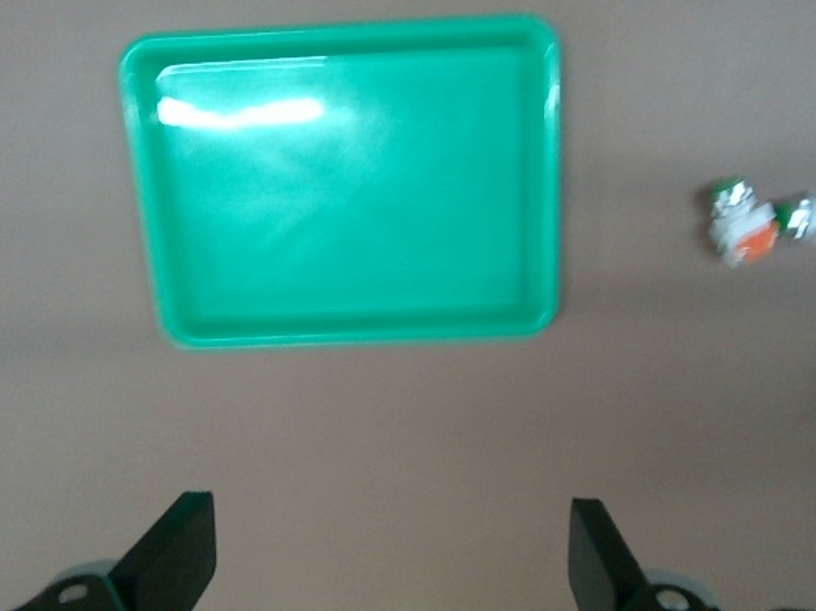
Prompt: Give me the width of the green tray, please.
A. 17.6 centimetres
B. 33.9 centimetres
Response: B.

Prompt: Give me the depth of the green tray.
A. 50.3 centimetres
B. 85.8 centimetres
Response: A.

